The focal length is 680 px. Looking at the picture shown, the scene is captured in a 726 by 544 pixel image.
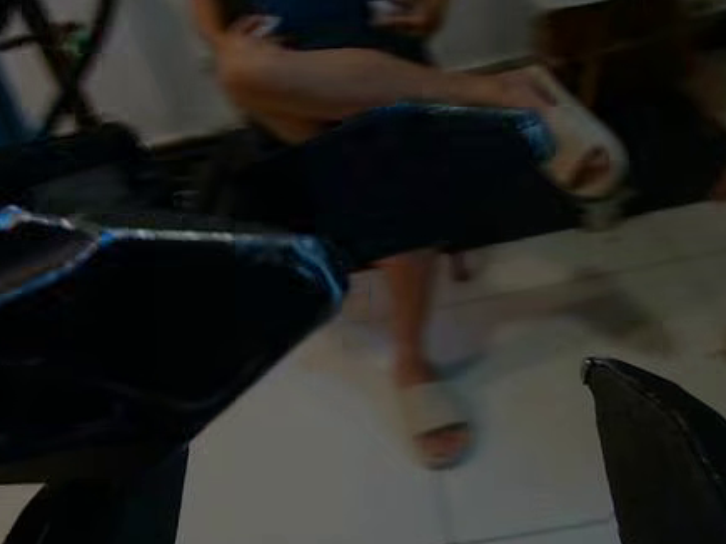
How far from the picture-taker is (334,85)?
999 mm

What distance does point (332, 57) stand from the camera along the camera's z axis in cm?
100.7

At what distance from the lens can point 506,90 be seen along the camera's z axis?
1.03 metres

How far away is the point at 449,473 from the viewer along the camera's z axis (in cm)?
104.3

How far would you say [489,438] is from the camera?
1.08m

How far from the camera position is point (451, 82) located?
40.61 inches

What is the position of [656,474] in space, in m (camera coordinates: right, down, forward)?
(0.037, 0.025, 0.085)

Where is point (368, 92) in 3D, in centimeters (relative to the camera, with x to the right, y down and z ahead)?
(0.8, -26.6, 100.7)

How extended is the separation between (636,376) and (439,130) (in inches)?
2.31

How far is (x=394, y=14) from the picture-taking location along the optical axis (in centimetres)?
121.8

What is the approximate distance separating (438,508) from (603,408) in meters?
0.95

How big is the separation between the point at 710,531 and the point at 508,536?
95.2cm

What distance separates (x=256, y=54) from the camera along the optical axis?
98.7cm

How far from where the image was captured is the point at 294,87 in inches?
39.27

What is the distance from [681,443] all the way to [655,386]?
1.3 centimetres

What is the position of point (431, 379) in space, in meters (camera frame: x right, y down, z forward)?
(0.118, 0.184, 1.169)
